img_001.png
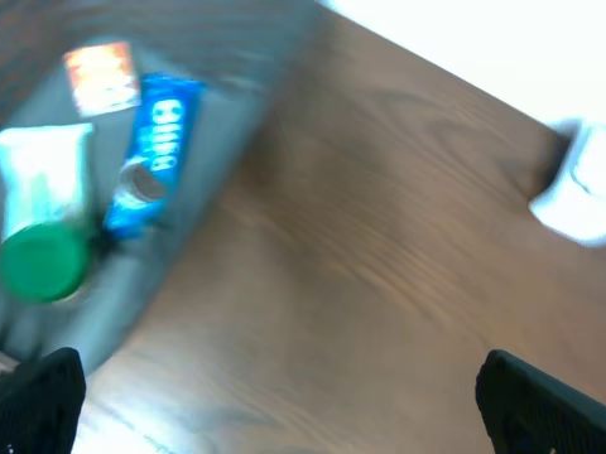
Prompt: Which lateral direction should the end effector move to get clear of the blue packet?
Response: Right

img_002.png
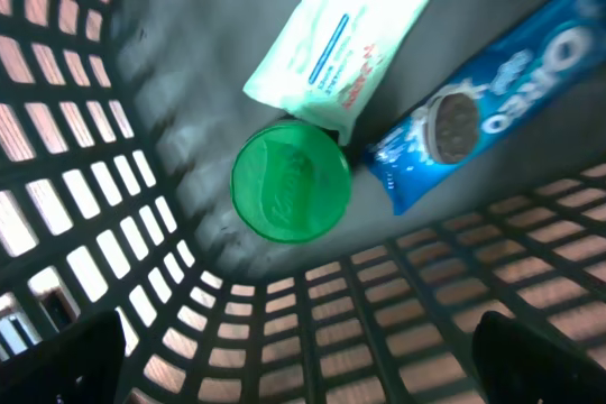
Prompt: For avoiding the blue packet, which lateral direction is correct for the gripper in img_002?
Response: Left

